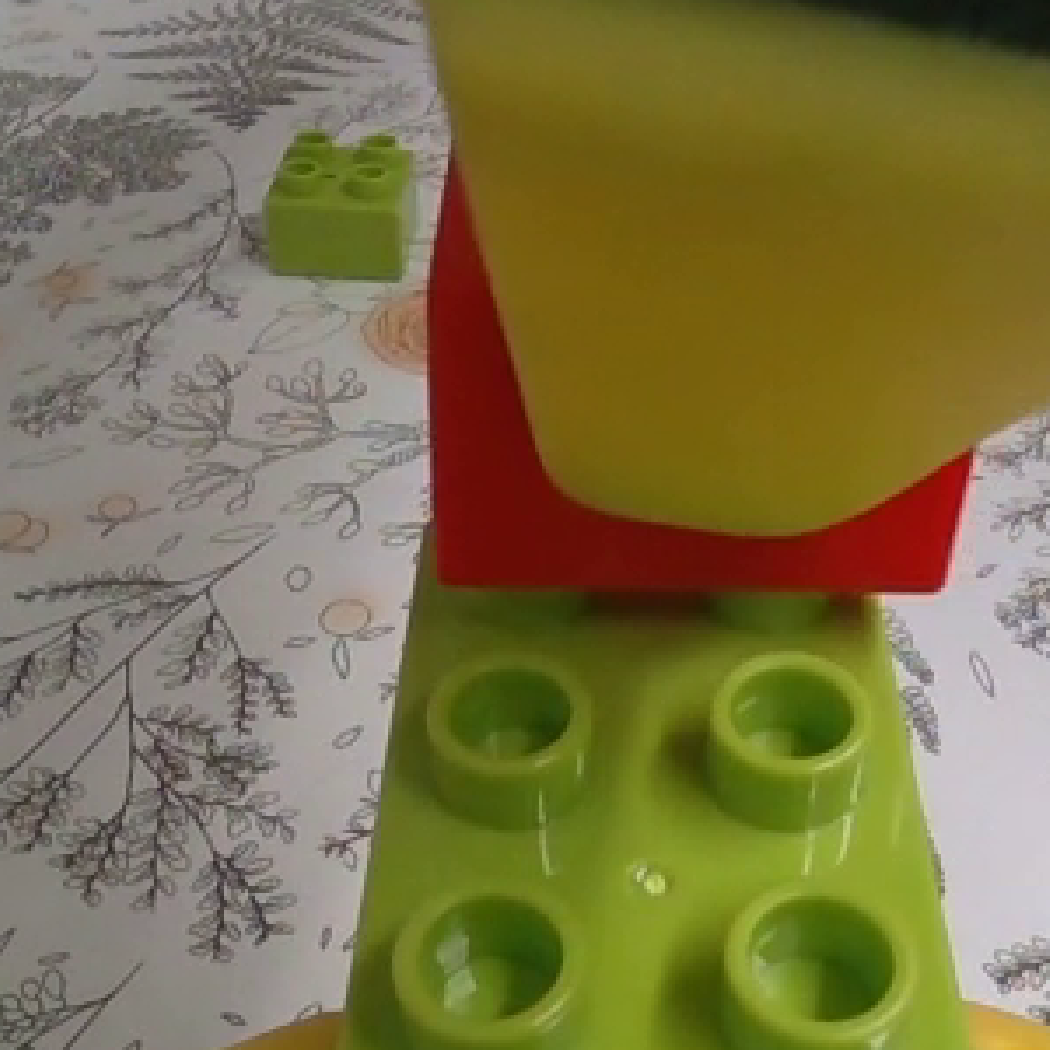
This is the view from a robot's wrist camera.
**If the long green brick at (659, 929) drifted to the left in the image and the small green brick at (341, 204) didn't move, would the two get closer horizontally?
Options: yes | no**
yes

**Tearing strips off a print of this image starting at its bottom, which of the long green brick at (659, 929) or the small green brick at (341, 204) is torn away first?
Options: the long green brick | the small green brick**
the long green brick

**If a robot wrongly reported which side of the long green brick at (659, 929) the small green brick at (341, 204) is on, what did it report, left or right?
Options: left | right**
right

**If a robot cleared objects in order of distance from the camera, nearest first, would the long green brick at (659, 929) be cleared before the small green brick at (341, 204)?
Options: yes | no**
yes

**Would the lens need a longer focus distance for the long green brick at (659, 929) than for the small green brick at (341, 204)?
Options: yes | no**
no

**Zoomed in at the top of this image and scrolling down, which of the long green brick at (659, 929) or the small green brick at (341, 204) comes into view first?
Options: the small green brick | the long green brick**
the small green brick

